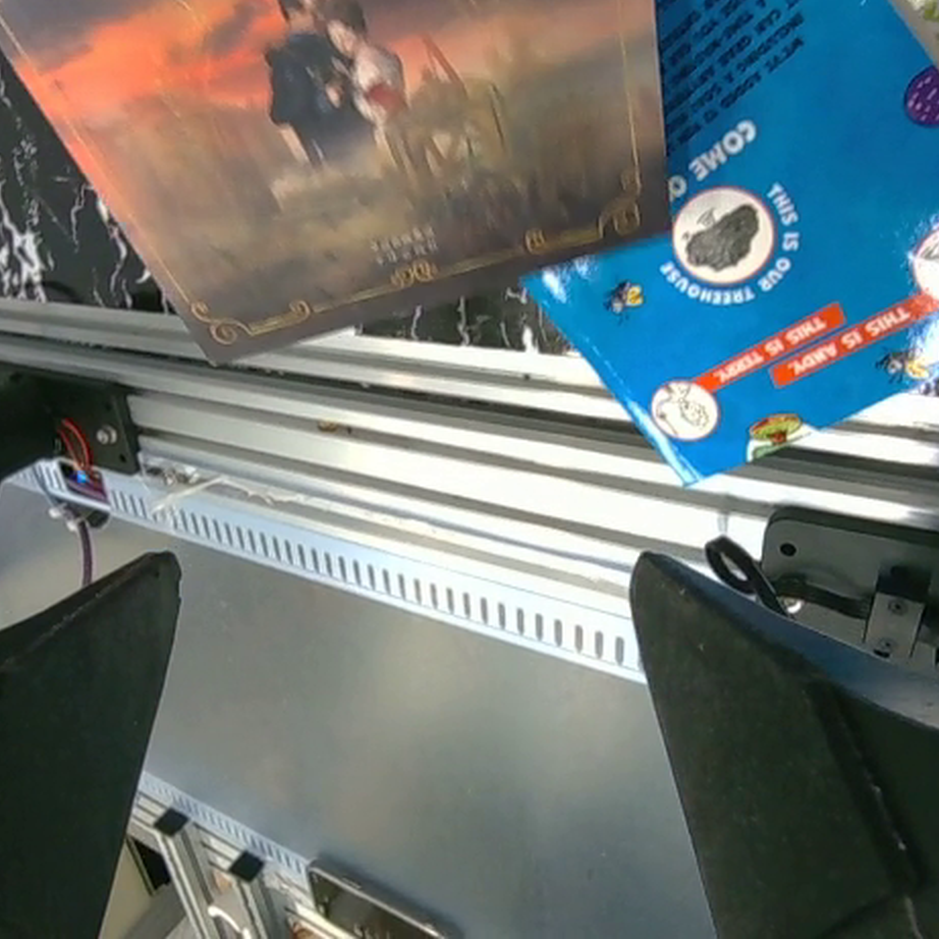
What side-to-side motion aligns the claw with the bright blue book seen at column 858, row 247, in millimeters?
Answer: Right 125 millimeters.
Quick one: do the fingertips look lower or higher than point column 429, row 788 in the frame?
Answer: Higher.
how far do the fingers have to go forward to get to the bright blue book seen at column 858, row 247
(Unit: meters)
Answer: 0.103 meters.
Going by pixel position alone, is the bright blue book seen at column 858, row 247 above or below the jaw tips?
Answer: Above.
